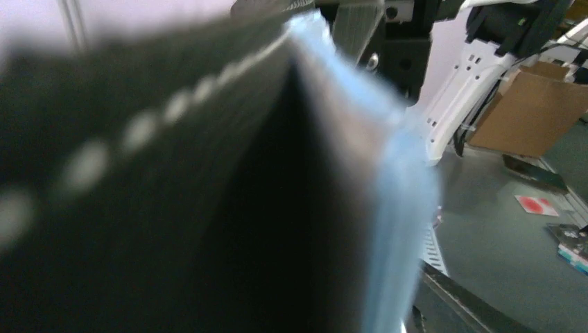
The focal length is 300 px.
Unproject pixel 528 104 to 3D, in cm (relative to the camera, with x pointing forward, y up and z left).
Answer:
(77.8, 16.0, -61.0)

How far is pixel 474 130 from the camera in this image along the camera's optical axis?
0.818m

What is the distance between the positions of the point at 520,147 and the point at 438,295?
3.316 ft

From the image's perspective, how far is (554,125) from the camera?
815 mm

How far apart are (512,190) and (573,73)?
1.052ft

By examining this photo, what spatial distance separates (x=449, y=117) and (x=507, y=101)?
0.464m

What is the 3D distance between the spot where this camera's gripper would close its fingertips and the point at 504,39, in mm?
449

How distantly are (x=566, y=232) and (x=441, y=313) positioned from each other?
0.824 meters

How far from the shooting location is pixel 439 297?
0.213ft

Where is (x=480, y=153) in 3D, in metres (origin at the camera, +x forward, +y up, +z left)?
(0.853, 0.034, -0.531)

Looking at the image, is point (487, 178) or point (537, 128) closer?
point (487, 178)

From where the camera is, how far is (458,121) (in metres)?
0.454

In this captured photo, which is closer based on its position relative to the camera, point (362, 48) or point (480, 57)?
point (362, 48)

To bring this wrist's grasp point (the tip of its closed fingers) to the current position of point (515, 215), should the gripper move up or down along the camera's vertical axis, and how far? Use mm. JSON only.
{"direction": "down", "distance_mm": 79}

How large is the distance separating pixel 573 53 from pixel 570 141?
0.523 meters

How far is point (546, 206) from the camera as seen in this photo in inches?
28.38

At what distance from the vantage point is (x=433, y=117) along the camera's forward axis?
470 mm

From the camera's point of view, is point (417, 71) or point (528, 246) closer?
point (417, 71)

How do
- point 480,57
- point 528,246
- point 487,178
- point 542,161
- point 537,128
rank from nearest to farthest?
1. point 480,57
2. point 528,246
3. point 487,178
4. point 537,128
5. point 542,161

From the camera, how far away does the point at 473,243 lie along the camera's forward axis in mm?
591

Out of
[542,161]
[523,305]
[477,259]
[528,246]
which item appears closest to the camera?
[523,305]

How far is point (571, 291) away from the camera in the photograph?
54.4 centimetres

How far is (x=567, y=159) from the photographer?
3.003 feet

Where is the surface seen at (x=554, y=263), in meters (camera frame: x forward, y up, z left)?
(0.585, -0.194, -0.511)

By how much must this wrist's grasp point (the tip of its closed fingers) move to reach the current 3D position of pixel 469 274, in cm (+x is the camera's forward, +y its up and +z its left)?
(43.7, -16.0, -31.1)

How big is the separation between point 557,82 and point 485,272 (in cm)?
54.7
